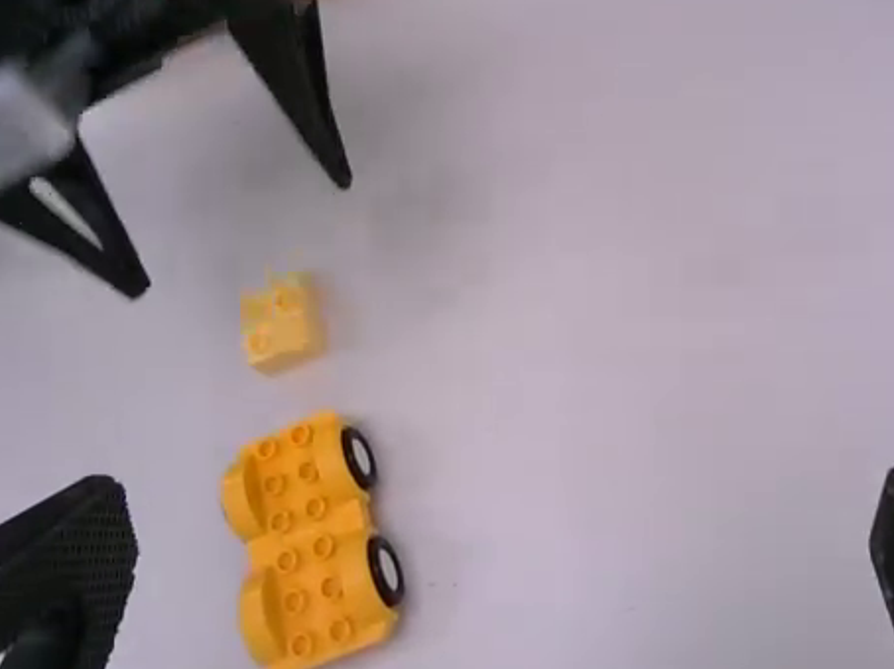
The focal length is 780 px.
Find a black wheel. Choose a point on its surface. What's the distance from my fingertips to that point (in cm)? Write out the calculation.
Where the fingertips would meet: pixel (500, 516), depth ≈ 9.5 cm
Black wheel: pixel (384, 567), depth ≈ 30.9 cm
Forward = object depth - fingertip depth = 30.9 - 9.5 = 21.4 cm
Right of the fingertips ≈ -4.5 cm
Down from the fingertips ≈ 9.9 cm
Straight-line distance = √(forward² + right² + down²) = √(21.4² + (-4.5)² + 9.9²) = 24.0 cm
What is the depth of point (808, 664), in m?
0.272
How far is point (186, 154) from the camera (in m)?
0.457
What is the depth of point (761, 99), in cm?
38.1
